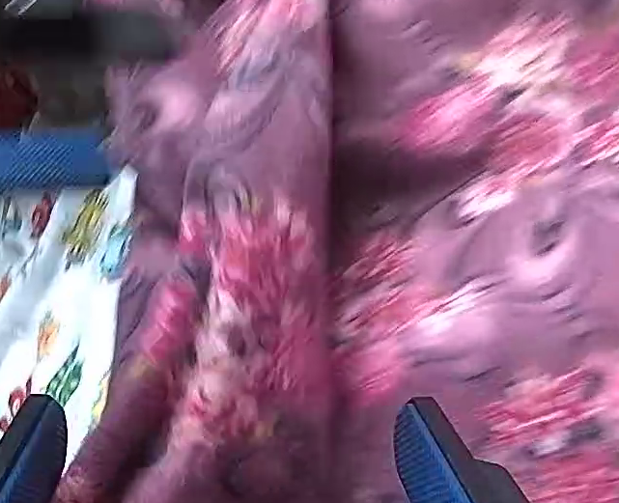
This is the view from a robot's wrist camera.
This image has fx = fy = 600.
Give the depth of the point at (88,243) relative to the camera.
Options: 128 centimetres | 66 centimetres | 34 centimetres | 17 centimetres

34 centimetres

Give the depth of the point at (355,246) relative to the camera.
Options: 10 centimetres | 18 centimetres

18 centimetres

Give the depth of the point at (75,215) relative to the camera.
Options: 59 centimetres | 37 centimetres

37 centimetres

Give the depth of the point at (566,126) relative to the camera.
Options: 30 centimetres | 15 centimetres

15 centimetres

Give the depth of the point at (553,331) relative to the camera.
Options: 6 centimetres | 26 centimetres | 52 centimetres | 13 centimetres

13 centimetres

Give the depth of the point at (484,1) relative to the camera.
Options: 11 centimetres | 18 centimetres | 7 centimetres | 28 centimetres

18 centimetres

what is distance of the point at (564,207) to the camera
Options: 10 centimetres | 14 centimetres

14 centimetres

